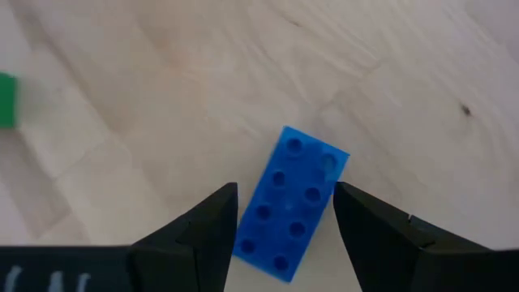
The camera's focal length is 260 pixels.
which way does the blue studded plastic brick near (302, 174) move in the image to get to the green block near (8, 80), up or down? up
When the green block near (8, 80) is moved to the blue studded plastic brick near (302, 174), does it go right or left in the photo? right
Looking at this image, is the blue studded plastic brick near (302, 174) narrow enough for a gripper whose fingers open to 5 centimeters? yes
